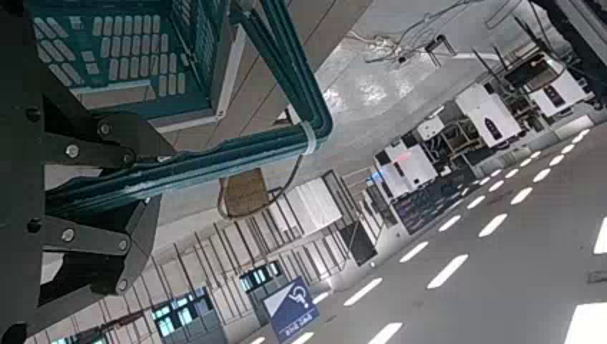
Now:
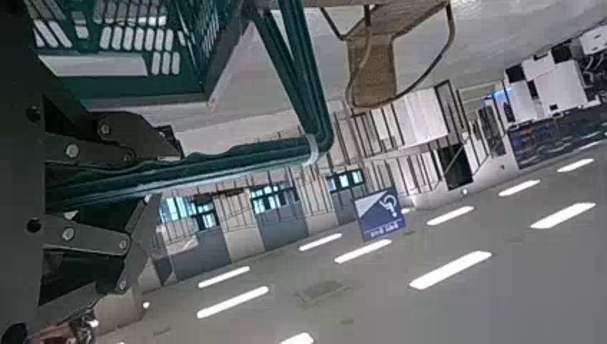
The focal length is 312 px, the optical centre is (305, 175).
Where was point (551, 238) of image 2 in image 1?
[445, 295]
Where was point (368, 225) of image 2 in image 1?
[282, 324]
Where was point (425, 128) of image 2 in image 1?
[322, 214]
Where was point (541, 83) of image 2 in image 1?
[403, 164]
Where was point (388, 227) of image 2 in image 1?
[302, 320]
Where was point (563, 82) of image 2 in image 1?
[417, 161]
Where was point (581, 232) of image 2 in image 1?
[464, 283]
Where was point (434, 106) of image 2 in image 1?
[325, 194]
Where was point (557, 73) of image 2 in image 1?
[411, 155]
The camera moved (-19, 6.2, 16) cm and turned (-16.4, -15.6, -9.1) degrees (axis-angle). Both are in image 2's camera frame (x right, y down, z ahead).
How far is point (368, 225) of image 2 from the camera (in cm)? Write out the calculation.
Match in image 1: (282, 324)
Lens distortion: small
Without the rotation = (282, 324) rotated by (16.4, 15.6, 9.1) degrees = (351, 227)
Parallax in x = 351 − 368 = -17 px
Pixels from centre = 351 − 305 = 46 px
Depth = (focal length × move right − pixels from centre × move ahead) / parallax = (312 × (-19) − 46 × 16) / (-17) = (-5928 − 736) / (-17) = -6664 / (-17) = 392.0 cm
